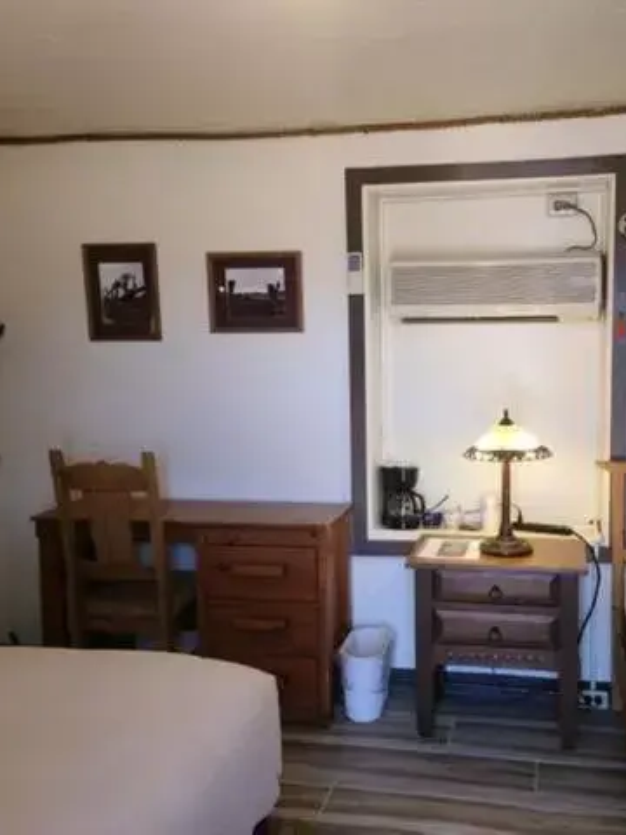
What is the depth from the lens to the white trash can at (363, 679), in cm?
294.1
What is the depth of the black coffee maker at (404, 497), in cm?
326.2
